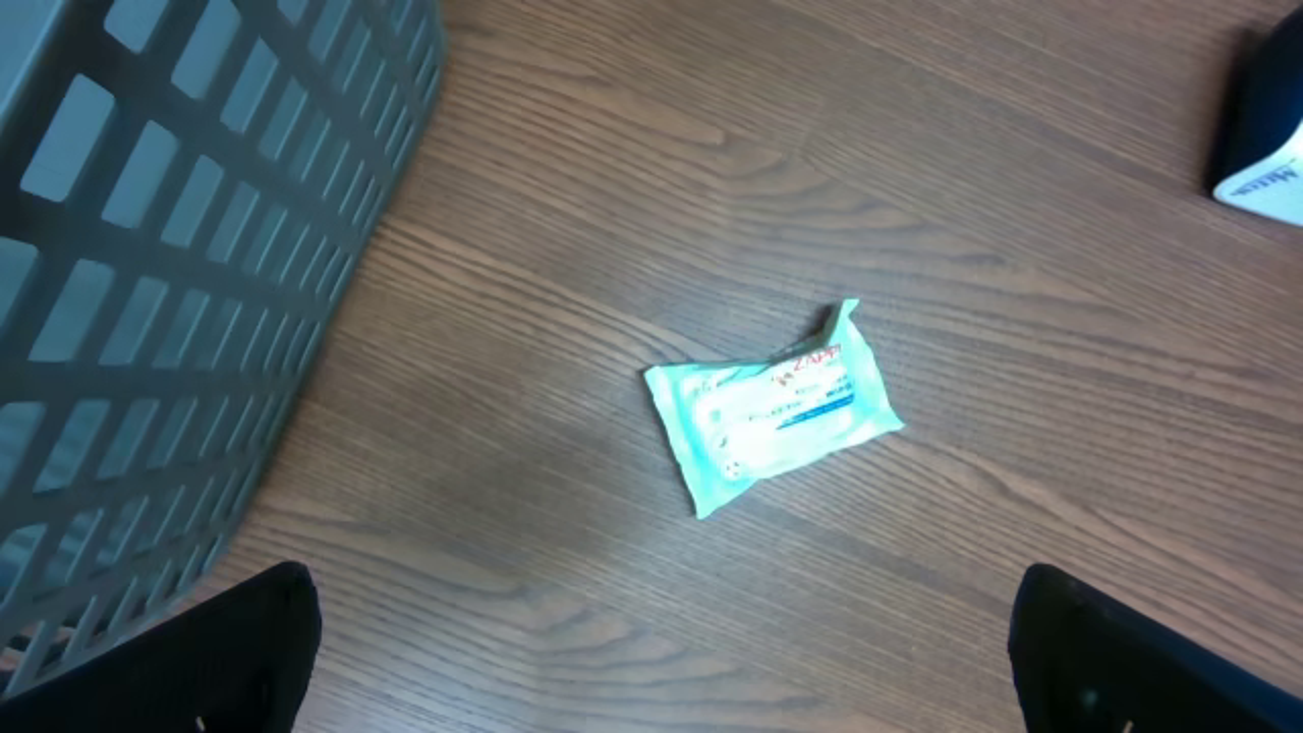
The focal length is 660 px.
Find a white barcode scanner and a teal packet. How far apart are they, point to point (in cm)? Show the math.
White barcode scanner: pixel (1259, 155), depth ~ 37.8 cm
Teal packet: pixel (758, 416), depth ~ 35.0 cm
Difference in the image plane ~ 33.0 cm
Depth difference = 37.8 - 35.0 = 2.8 cm
Distance = sqrt(difference in the image plane**2 + depth difference**2) = sqrt(33.0**2 + 2.8**2) = 33.1 cm
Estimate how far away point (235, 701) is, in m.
0.082
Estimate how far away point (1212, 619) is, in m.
0.401
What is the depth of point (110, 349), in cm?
17.9
